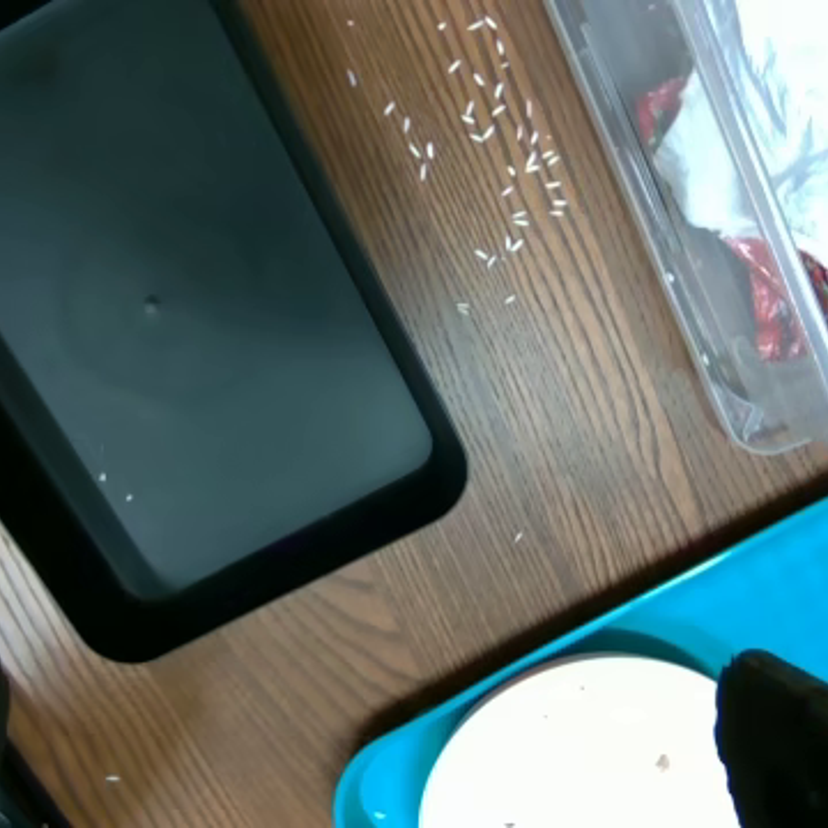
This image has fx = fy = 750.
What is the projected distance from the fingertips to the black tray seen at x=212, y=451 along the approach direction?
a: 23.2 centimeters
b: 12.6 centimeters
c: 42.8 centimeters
a: 23.2 centimeters
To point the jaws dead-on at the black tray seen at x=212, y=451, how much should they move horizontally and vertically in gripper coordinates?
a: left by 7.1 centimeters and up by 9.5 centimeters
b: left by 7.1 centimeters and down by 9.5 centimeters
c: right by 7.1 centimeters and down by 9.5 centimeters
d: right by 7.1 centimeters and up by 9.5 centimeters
b: left by 7.1 centimeters and down by 9.5 centimeters
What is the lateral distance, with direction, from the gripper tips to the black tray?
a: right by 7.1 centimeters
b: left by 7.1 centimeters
b: left by 7.1 centimeters
